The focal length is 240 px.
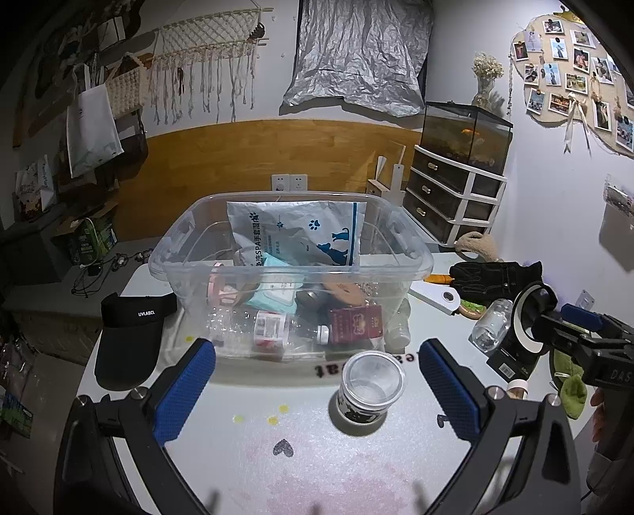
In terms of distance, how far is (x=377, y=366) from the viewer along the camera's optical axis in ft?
0.99

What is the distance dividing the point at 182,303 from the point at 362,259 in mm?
366

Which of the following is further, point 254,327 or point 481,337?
point 481,337

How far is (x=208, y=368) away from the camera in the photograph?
102 millimetres

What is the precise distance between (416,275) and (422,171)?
2.279 ft

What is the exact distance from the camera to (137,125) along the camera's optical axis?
2.495 feet

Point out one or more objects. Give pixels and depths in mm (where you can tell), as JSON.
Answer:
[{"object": "clear plastic cup", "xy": [373, 386]}, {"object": "container", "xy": [289, 273], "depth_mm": 260}, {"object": "desk", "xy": [246, 468], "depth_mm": 242}]

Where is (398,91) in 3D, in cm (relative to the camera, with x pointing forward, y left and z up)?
(85.6, -39.0, 83.9)

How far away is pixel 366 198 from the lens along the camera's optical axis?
0.47 metres

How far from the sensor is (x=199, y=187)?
102.7cm

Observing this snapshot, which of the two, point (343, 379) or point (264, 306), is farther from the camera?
point (264, 306)

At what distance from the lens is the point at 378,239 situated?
0.46 m

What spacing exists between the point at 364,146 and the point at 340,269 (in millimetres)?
983

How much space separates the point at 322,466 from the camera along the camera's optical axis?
0.830 feet

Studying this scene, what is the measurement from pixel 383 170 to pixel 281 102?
0.57 m

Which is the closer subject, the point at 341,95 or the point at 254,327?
the point at 254,327

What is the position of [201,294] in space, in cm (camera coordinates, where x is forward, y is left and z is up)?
(29.4, 14.9, -3.0)

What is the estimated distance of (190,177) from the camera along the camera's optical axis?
989mm
